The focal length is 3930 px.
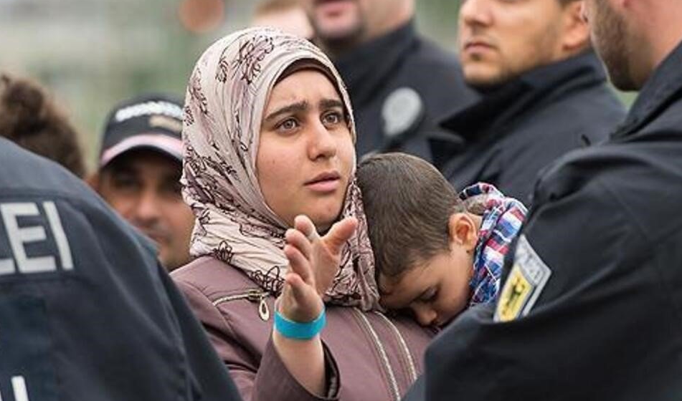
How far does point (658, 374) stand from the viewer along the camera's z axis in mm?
5973

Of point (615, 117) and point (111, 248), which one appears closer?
point (111, 248)

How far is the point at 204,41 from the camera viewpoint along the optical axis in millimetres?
38853

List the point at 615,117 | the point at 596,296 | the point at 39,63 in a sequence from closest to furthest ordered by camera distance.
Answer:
the point at 596,296 < the point at 615,117 < the point at 39,63

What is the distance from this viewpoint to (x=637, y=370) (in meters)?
5.99

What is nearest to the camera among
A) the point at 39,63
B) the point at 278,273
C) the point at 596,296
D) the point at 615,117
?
the point at 596,296

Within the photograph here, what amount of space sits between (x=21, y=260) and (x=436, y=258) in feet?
4.95

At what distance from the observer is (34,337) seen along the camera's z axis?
601 cm

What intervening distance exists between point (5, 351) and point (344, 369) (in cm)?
120

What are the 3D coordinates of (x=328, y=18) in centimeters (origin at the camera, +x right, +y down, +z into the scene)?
(-4, -61, 1305)

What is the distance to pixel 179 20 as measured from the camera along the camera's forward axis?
33.7 metres

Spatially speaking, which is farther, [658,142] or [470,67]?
[470,67]

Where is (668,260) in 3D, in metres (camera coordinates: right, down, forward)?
(0.50, 0.09, 5.94)

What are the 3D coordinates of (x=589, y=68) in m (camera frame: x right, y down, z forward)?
(0.67, -0.36, 10.65)

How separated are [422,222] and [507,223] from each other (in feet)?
0.89

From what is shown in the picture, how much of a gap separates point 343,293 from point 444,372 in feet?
3.44

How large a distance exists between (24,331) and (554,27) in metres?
4.86

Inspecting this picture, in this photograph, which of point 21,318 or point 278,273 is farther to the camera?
point 278,273

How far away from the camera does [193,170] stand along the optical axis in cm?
743

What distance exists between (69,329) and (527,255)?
0.72 meters

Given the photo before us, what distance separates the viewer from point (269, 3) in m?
15.2

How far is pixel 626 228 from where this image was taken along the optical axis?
5.94 meters

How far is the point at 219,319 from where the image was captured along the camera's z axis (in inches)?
277
